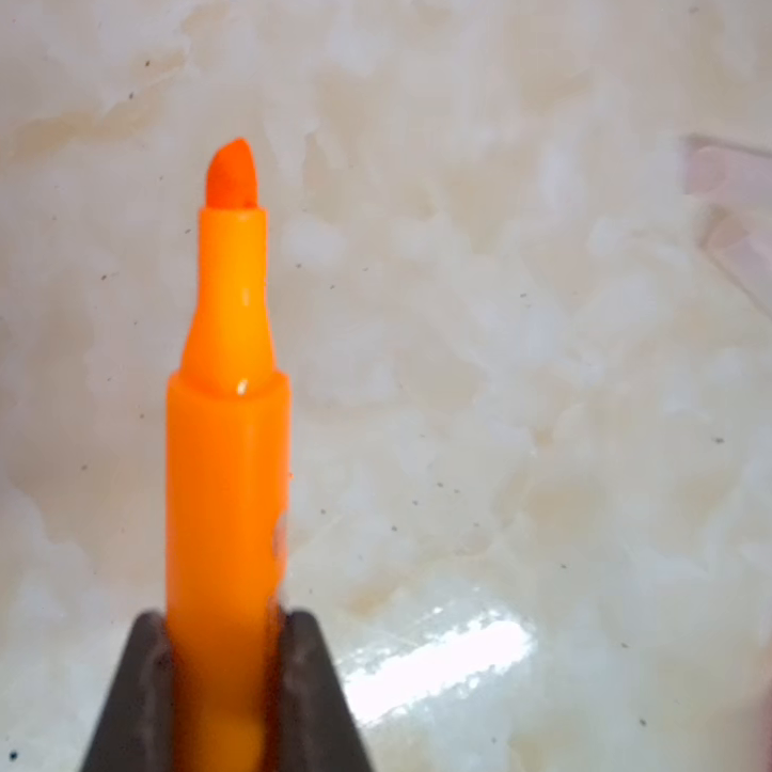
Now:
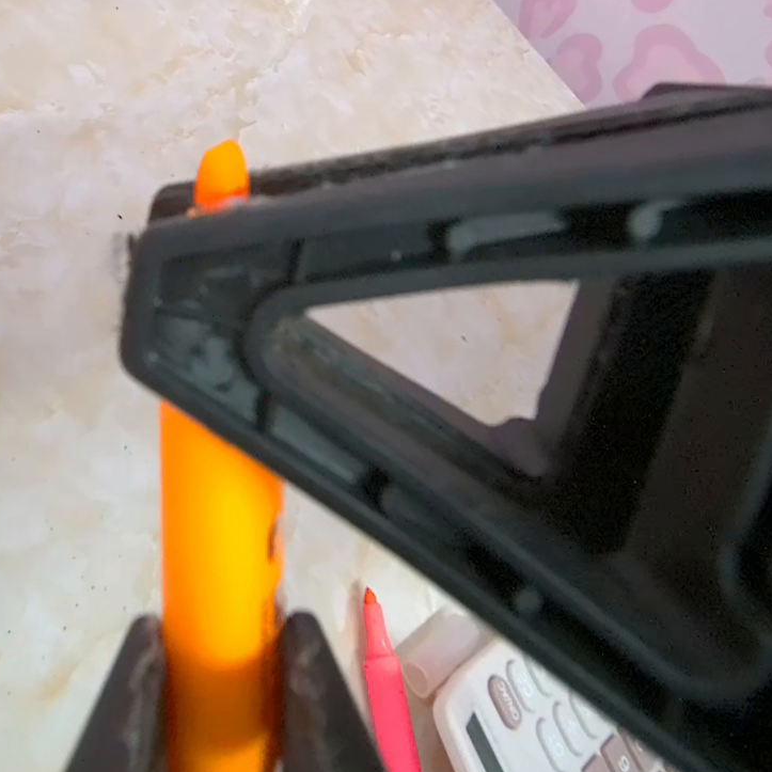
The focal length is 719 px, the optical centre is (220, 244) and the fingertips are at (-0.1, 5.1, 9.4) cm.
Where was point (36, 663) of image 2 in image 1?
[351, 563]
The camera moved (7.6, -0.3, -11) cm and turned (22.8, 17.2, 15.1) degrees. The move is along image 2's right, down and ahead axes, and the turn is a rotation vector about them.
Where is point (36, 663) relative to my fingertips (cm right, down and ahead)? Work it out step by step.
Same point in image 1: (351, 563)
Lens distortion: small
Without the rotation = (351, 563) rotated by (-22.8, -17.2, -15.1) degrees = (285, 950)
Shift in y = 950 - 663 = 287 px
Pixels from centre = 950 - 244 = 706 px
Depth = (focal length * move down - pixels from centre * move ahead) / shift = (719 * (-0.3) - 706 * (-11)) / 287 = (-215.7 - (-7766)) / 287 = 7550.3 / 287 = 26.3 cm
Right of the camera: about -6.7 cm
Down from the camera: about 14.3 cm
Offset = (right, down, depth) - fingertips = (-6.7, 14.3, 26.3) - (-0.1, 5.1, 9.4) = (-6.6, 9.2, 16.9) cm
Between the fingers? no
